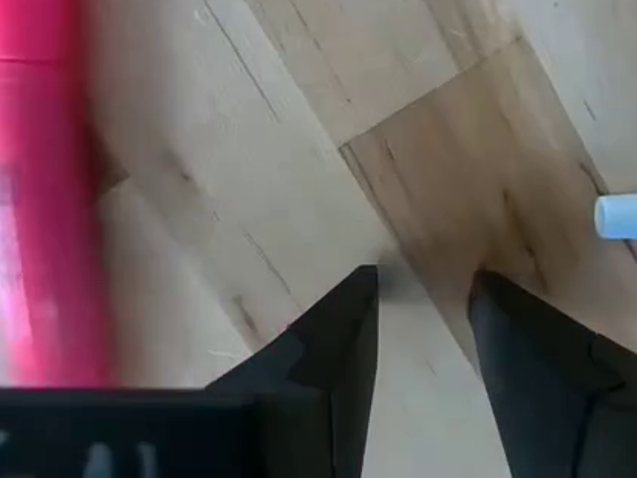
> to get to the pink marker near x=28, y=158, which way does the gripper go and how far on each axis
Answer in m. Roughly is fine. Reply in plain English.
About 0.08 meters to the left, 0.03 meters up and 0.00 meters forward.
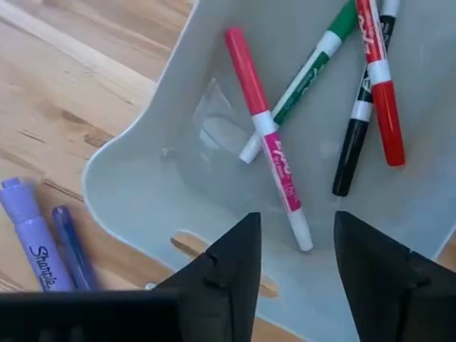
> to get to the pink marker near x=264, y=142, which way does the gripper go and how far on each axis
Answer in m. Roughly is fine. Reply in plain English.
About 0.02 meters to the left, 0.01 meters up and 0.08 meters forward.
